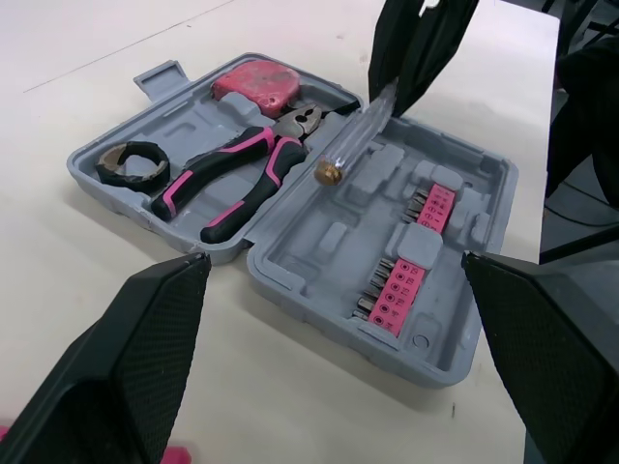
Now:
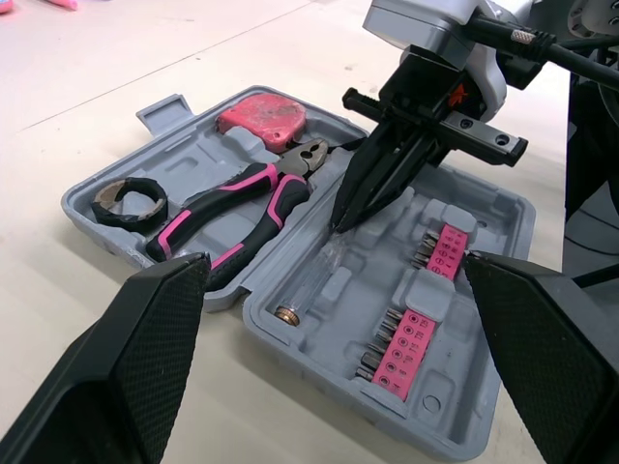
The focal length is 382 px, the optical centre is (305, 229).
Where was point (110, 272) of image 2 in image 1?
[118, 230]
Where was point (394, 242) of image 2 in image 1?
[386, 200]
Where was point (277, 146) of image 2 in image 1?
[272, 111]
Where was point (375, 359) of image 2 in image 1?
[370, 302]
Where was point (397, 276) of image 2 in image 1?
[389, 230]
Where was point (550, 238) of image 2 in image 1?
[530, 195]
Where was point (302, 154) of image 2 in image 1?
[297, 118]
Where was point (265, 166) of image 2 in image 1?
[262, 130]
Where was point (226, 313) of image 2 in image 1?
[231, 265]
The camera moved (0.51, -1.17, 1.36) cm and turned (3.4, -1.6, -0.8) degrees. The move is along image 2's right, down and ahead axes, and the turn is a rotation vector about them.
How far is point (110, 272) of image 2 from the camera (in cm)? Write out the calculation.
Same point in image 1: (118, 230)
Lens distortion: small
Corrected for the turn = (118, 230) rotated by (-3.4, 1.6, 0.8) degrees = (131, 250)
Disparity in y = 250 - 272 = -22 px
Pixels from centre = 250 - 229 = 21 px
Depth = (focal length * move down - pixels from centre * move ahead) / disparity = (382 * (-1.17) - 21 * 1.36) / (-22) = (-446.94 - 28.56) / (-22) = -475.5 / (-22) = 21.6 cm
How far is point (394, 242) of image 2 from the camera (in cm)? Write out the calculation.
Same point in image 1: (386, 200)
Lens distortion: small
Corrected for the turn = (386, 200) rotated by (-3.4, 1.6, 0.8) degrees = (397, 224)
Disparity in y = 224 - 242 = -18 px
Pixels from centre = 224 - 229 = -5 px
Depth = (focal length * move down - pixels from centre * move ahead) / disparity = (382 * (-1.17) - (-5) * 1.36) / (-18) = (-446.94 - (-6.8)) / (-18) = -440.14 / (-18) = 24.5 cm
